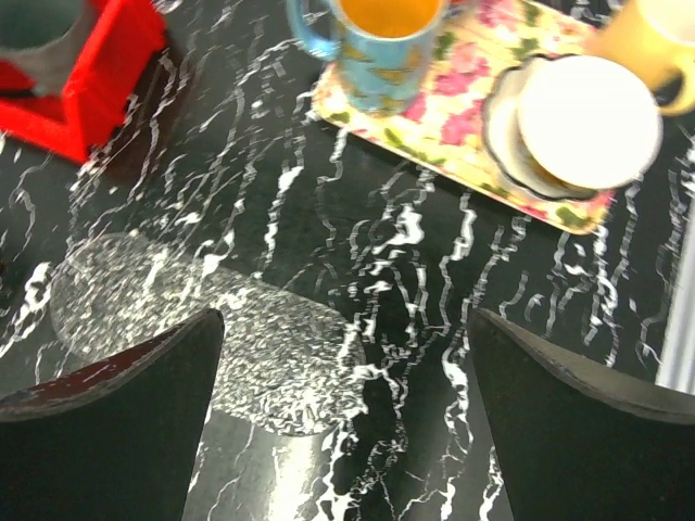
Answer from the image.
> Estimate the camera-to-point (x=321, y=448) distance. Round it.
about 15 inches
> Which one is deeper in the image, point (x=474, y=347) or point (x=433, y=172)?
point (x=433, y=172)
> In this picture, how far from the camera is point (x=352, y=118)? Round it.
about 17 inches
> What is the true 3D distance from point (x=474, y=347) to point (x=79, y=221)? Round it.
about 16 inches
